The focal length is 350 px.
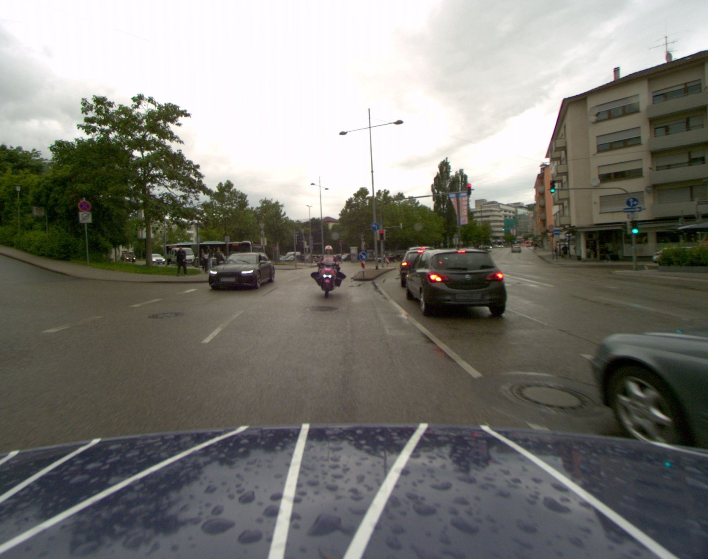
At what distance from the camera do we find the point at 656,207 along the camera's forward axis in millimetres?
33341

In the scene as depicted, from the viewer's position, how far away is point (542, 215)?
3092 inches

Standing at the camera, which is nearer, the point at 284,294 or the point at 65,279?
the point at 284,294

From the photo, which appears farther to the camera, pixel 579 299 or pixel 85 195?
pixel 85 195

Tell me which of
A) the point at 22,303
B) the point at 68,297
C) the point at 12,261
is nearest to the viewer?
the point at 22,303

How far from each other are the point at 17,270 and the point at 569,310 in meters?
22.9

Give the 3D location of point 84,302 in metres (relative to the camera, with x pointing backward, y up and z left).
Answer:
(-9.91, -0.74, 8.47)

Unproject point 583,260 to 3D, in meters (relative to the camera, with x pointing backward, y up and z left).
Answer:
(-38.12, 2.10, -22.13)

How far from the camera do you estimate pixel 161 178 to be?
2029 cm

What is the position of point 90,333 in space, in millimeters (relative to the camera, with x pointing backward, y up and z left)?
(-6442, -1092, 5329)

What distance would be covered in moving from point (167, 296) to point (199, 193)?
38.0ft

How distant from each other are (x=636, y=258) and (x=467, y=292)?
36.1m

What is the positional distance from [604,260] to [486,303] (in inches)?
1466

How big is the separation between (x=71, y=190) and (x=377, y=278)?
19129 millimetres

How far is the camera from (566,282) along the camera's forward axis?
16384 millimetres

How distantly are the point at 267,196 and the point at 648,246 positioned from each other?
167ft

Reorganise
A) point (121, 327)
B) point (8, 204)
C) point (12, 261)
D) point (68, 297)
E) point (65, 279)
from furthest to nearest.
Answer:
1. point (8, 204)
2. point (12, 261)
3. point (65, 279)
4. point (68, 297)
5. point (121, 327)

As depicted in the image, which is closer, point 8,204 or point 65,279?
point 65,279

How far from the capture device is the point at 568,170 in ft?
134

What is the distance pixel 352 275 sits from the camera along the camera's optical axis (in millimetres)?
21547

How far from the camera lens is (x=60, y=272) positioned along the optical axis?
15.4 meters

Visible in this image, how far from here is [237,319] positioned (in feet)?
26.5

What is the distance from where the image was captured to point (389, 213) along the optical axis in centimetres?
7034
